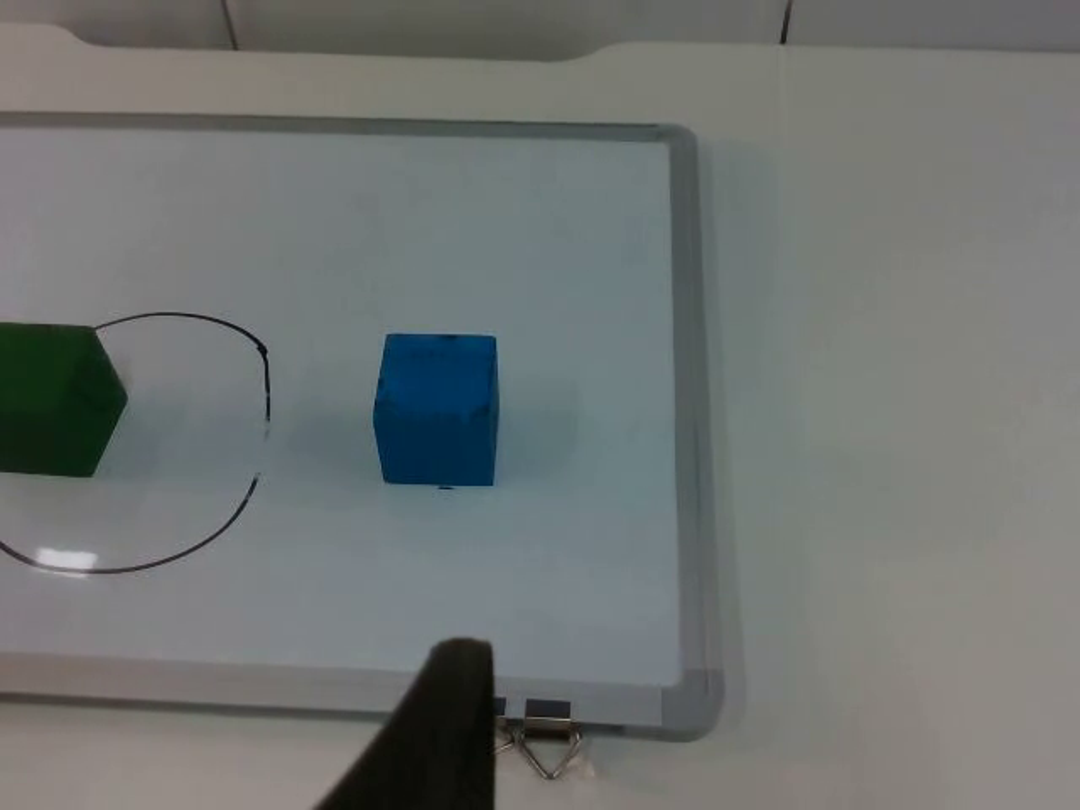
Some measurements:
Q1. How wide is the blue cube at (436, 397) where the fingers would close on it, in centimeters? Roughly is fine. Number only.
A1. 5

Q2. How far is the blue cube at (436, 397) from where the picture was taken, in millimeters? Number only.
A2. 429

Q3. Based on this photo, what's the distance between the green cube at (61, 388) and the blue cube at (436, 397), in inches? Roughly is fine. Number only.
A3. 7

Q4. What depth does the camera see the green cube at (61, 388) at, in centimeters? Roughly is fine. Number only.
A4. 45

